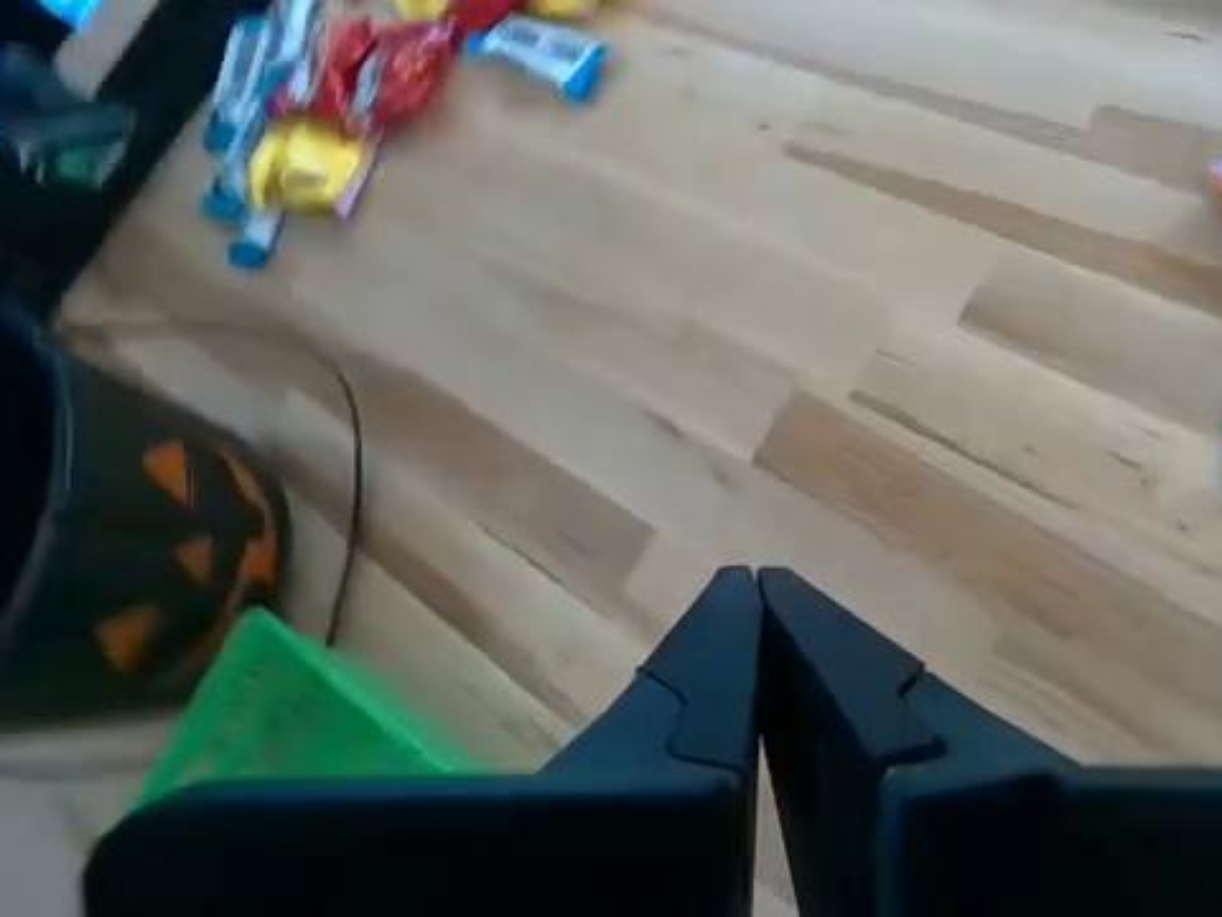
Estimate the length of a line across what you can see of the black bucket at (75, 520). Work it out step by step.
True size ≈ 14.0 cm
Edge pixels: (72, 355), (72, 717)
Size in the image = 717 - 355 = 362 px
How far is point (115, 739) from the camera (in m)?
0.420
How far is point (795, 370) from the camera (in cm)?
35.5
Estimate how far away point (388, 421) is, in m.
0.421
